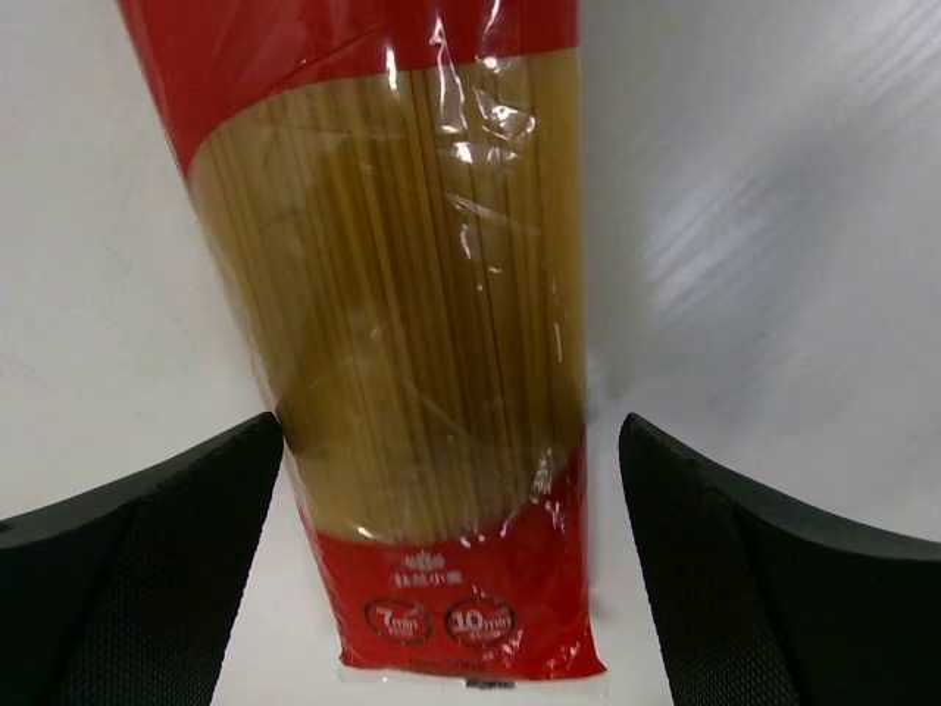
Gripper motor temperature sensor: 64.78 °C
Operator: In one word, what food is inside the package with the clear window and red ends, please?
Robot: Noodles
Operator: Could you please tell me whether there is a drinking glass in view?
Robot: No, there isn't.
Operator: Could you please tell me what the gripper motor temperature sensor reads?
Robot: It reads 64.78 °C.
Operator: How far must the arm move sideways so the gripper is aligned with the spot near column 405, row 293? (in mm)
Robot: Just about 7 millimeters left.
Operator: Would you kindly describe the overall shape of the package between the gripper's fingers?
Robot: It is long, flat and roughly rectangular.
